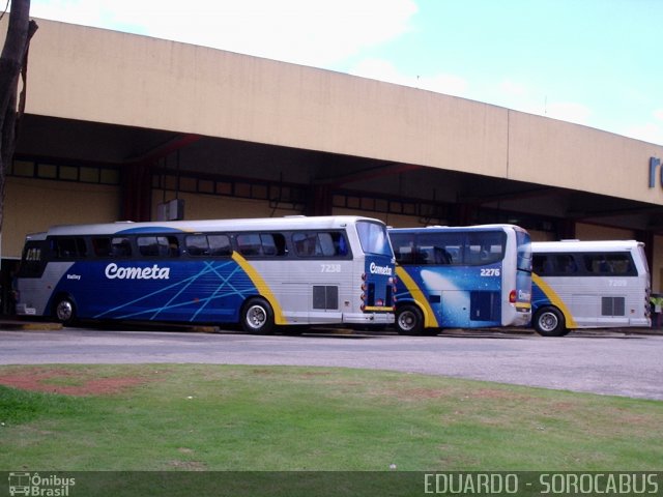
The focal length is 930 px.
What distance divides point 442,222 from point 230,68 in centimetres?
1650

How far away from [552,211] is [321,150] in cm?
1947

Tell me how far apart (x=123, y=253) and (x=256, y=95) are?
20.8ft

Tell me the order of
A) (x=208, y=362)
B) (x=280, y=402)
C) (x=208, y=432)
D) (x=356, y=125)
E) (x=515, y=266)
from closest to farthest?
1. (x=208, y=432)
2. (x=280, y=402)
3. (x=208, y=362)
4. (x=515, y=266)
5. (x=356, y=125)

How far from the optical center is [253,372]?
11.4m

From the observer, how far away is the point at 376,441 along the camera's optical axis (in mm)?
7516

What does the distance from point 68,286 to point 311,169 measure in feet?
40.7

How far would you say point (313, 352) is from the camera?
16297 mm

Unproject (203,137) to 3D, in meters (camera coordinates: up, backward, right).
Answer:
(3.33, -27.88, -3.83)

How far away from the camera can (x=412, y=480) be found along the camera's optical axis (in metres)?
6.40

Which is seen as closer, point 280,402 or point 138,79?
point 280,402

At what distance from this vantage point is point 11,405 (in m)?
8.12

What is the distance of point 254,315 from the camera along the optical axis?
24172mm

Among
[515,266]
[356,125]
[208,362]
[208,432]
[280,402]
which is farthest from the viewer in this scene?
[356,125]

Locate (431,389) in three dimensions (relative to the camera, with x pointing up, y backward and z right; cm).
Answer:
(-157, -1038, 111)

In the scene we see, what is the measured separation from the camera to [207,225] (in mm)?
24906

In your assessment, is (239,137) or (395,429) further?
(239,137)

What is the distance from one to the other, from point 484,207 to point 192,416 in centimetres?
3593

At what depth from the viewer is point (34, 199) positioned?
31.1 meters

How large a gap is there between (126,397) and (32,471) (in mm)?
2957

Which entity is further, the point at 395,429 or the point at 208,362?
the point at 208,362

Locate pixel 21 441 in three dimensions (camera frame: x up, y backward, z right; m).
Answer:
(-1.47, -7.07, -2.36)

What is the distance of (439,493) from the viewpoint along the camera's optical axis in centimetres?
615
